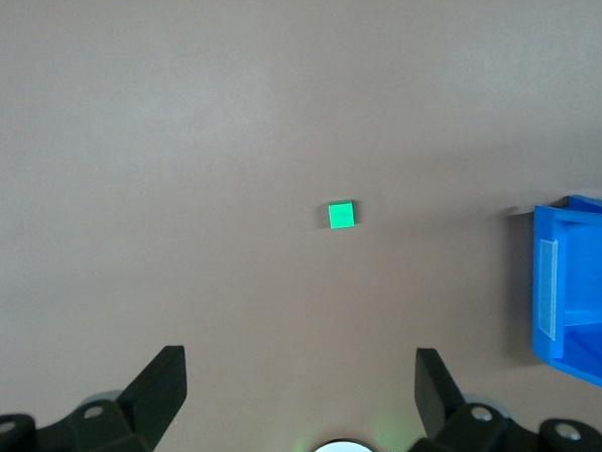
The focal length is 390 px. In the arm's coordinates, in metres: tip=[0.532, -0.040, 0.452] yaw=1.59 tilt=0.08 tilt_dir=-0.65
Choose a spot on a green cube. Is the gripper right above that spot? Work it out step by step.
Green cube: pixel (341, 210)
Spot straight below the gripper: (332, 224)
Offset right in the image ≈ 0.013 m
Offset up in the image ≈ 0.021 m
Image right, in the arm's axes = (cos(yaw), sin(yaw)) = (cos(1.59), sin(1.59)) = (-0.019, 1.000)
Image up, in the arm's axes = (-sin(yaw), cos(yaw)) = (-1.000, -0.019)
Move = offset right × image right + offset up × image up = 0.013 × (-0.019, 1.000) + 0.021 × (-1.000, -0.019) = (-0.021, 0.013) m
Target = tip + move = (0.532, -0.040) + (-0.021, 0.013) = (0.511, -0.027) m
Distance to move = √((-0.021)² + 0.013²) = 0.025 m
Lined up (within 0.02 m)? 0.025 ≥ 0.02, so no
